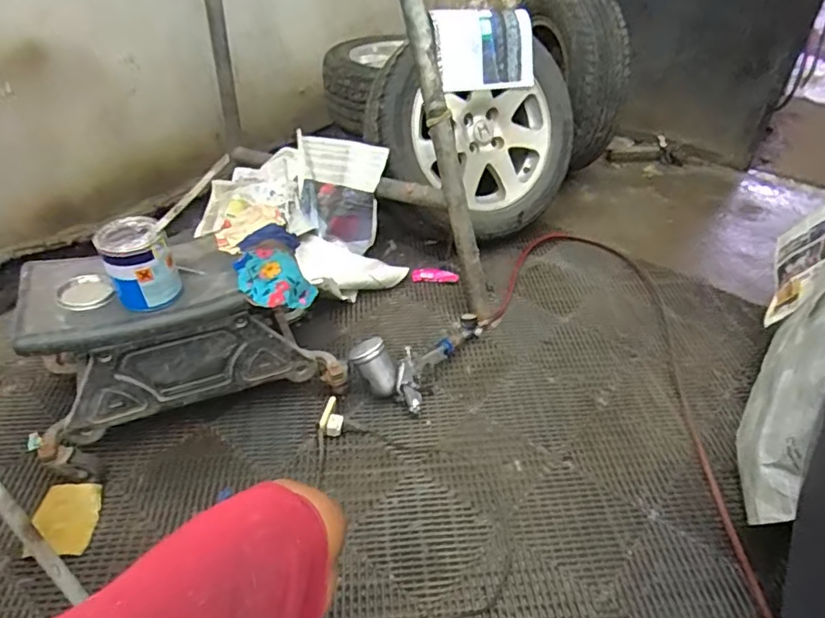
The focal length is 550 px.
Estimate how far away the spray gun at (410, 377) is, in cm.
123.7
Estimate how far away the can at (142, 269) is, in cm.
92.6
